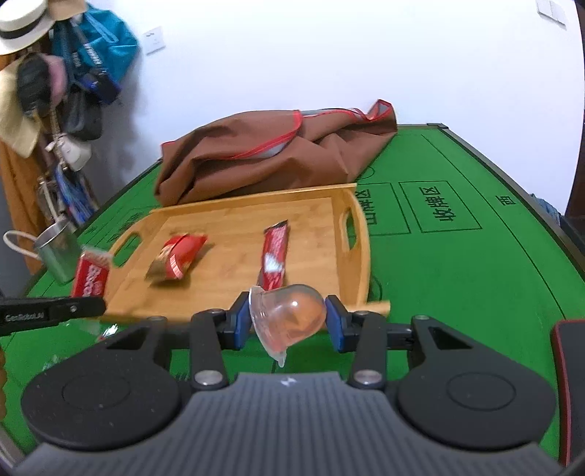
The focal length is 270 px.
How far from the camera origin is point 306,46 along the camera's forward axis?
26.85 inches

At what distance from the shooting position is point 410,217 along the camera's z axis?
366 mm

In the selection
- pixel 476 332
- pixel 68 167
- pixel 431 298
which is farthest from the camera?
pixel 68 167

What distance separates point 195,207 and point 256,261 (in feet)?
0.647

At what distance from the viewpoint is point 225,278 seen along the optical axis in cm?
31.1

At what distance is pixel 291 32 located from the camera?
2.166 ft

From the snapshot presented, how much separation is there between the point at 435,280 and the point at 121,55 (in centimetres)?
104.4

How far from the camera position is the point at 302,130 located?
0.477 m

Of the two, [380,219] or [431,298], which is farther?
[380,219]

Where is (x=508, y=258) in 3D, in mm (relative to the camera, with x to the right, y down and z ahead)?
(274, 32, 257)

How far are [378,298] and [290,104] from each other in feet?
2.361

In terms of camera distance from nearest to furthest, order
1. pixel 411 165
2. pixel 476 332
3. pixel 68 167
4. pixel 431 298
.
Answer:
pixel 476 332
pixel 431 298
pixel 411 165
pixel 68 167

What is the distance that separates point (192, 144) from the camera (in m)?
0.463

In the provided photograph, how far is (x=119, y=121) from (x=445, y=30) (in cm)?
123.6

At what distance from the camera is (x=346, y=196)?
37.0 cm

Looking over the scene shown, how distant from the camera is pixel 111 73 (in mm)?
667

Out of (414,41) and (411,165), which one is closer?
(411,165)

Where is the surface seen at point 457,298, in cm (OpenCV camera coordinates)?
(17.4, 6.7, 23.7)

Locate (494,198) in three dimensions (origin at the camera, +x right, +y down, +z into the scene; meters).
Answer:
(0.351, -0.059, 0.366)

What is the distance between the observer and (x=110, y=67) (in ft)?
2.128

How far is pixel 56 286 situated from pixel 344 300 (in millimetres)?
506

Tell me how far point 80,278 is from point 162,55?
90.7 cm

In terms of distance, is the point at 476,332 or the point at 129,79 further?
the point at 129,79
